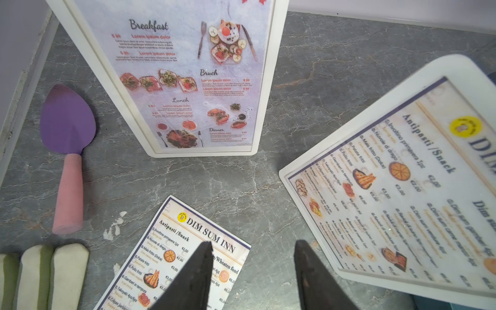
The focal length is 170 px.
[INFO] sideways and up-down gripper shift to the purple spatula seen at (68, 127) (m): 0.28 to the left, 0.00 up
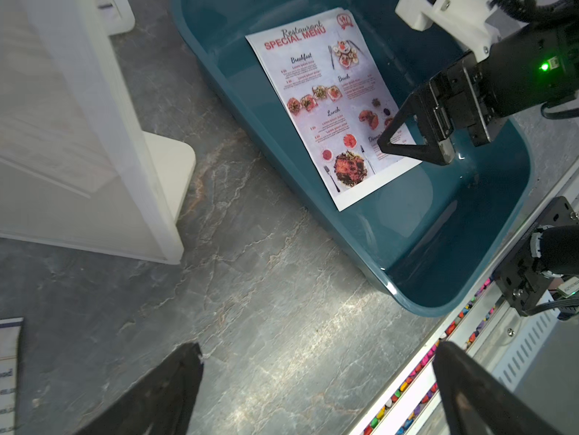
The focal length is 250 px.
[INFO] sideways and up-down gripper shift to the SPECIAL MENU sheet seen at (317, 63) (m): 0.01 to the right, 0.11 up
